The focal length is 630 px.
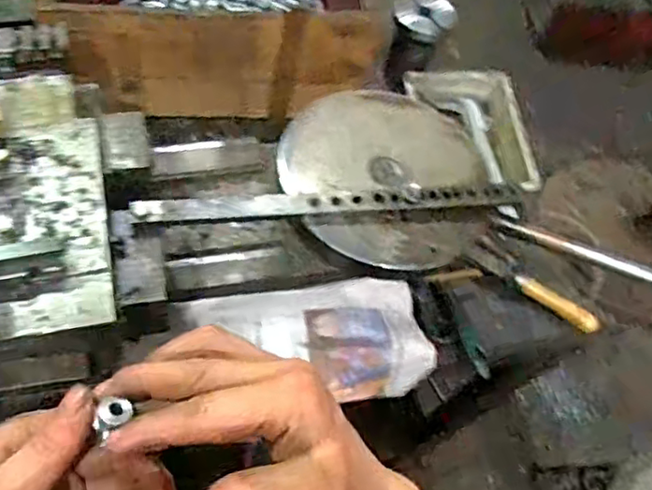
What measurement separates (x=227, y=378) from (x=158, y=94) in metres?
0.506

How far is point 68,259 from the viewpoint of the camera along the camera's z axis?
15.72 inches

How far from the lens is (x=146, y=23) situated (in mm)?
625

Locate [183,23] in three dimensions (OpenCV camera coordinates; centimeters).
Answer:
(-15.0, -23.1, 63.4)

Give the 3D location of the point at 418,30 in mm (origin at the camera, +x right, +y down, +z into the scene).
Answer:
(105, -256, 766)

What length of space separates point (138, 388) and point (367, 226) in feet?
1.015

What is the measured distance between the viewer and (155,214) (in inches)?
19.37

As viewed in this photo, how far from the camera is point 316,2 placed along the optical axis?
0.814 m

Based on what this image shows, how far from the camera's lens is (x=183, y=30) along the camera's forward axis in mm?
639

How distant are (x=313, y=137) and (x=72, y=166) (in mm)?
222

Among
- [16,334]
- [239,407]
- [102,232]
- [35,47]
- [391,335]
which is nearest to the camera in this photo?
[239,407]

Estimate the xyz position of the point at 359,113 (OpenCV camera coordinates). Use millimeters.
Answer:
(28, -123, 596)

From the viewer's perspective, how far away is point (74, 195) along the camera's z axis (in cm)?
43.7

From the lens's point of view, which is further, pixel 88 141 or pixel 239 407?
pixel 88 141

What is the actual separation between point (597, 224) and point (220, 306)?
1.566 m

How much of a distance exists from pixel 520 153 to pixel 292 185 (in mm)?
339

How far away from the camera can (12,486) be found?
23.6cm

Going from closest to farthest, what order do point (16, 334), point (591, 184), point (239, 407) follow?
point (239, 407) < point (16, 334) < point (591, 184)

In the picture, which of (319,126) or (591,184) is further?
(591,184)

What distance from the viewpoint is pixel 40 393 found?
411mm

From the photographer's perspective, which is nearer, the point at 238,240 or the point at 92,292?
the point at 92,292

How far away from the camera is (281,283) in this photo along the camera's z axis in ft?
1.778

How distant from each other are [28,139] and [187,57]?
0.851 feet
